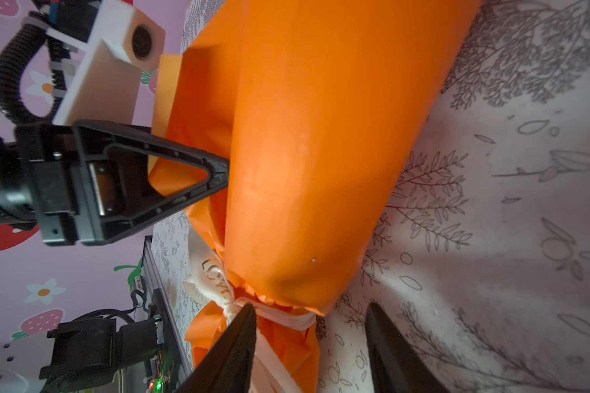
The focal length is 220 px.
Would a 6cm advance of the TCP along its approach vector fall short of the cream ribbon near (218, 282)? True or false?
false
Is the cream ribbon near (218, 282) to the gripper's left or to its right?
left
